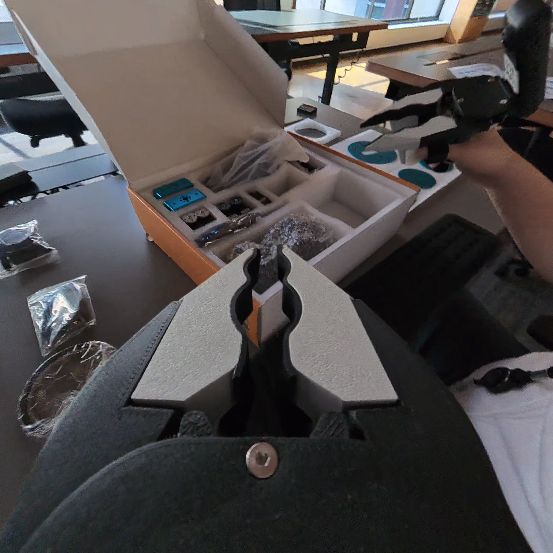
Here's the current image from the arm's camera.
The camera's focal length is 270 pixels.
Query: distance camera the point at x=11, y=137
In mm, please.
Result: I'd estimate 2069 millimeters.
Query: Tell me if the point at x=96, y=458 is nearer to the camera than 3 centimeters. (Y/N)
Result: N.
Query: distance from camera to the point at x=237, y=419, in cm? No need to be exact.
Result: 25 centimeters from the camera.
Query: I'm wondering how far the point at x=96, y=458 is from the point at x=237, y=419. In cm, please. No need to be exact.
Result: I'd say 22 centimeters.
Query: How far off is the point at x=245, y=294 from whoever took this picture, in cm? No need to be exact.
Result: Roughly 10 centimeters.
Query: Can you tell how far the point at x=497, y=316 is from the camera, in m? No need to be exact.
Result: Maybe 1.24 meters.
